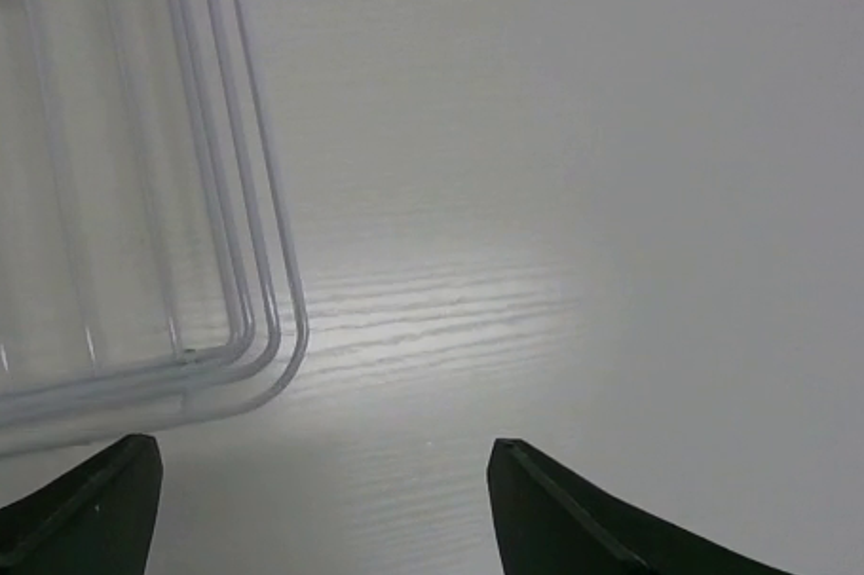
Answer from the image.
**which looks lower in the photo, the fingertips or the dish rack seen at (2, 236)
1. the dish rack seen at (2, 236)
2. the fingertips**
2

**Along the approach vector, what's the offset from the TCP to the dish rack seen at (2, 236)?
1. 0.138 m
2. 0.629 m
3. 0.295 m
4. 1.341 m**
1

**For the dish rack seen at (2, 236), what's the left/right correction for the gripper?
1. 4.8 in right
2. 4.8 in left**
2

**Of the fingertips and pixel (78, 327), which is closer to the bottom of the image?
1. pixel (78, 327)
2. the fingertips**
2

